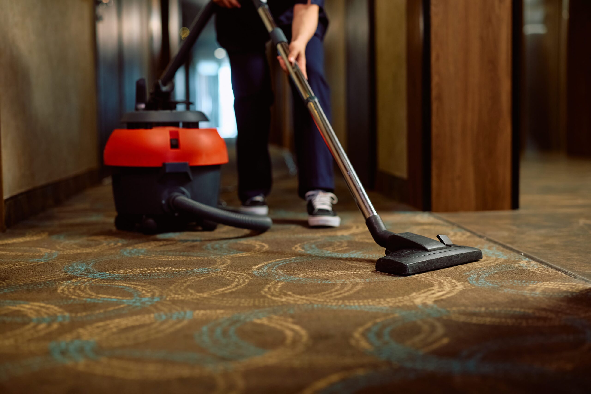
Physically, the vacuum floor nozzle is about 0.26 m in length.
The z-distance from the camera to the black and white sneaker at pixel [321, 209] is 2.71 m.
The black and white sneaker at pixel [321, 209] lies at a distance from the vacuum cleaner lid at pixel [165, 146] of about 0.54 m.
Of the vacuum floor nozzle and the vacuum cleaner lid, the one in front from the camera's view is the vacuum floor nozzle.
